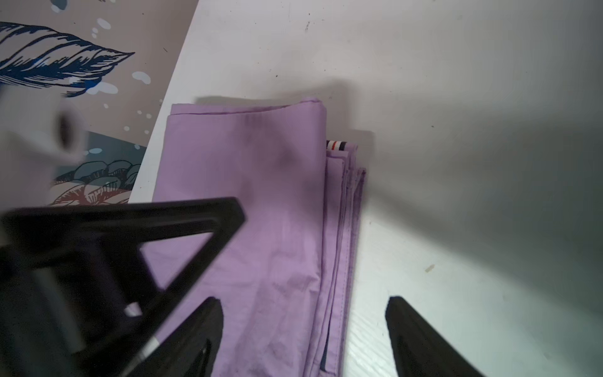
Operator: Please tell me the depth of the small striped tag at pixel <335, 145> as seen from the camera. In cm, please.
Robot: approx. 18.4 cm
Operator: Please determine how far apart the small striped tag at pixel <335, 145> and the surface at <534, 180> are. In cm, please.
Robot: approx. 13.2 cm
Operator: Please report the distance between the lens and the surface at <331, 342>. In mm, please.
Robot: approx. 166 mm
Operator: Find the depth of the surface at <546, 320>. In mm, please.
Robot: approx. 125 mm
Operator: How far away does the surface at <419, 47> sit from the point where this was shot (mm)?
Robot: approx. 178 mm
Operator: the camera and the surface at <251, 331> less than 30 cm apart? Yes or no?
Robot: yes
